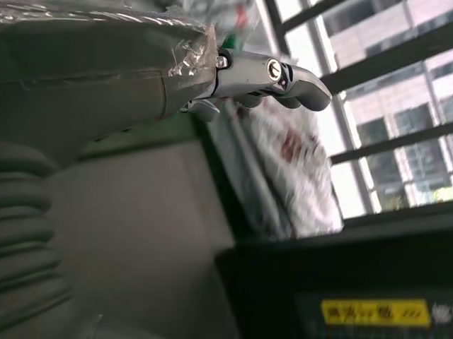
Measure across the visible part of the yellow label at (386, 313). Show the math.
Real size ≈ 10.2 cm
Edge pixels: (323, 313), (428, 313)
Size in the image = 428 − 323 = 105 px
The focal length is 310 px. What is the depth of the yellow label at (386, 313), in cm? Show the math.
Depth = focal length × real size ÷ size in the image = 310 × 10.2 ÷ 105 = 30.1 cm
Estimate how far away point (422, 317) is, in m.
0.28
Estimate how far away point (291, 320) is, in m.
0.35
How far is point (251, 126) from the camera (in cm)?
46.9
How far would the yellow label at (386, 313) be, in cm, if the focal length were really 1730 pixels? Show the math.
Depth = focal length × real size ÷ size in the image = 1730 × 10.2 ÷ 105 = 168.1 cm
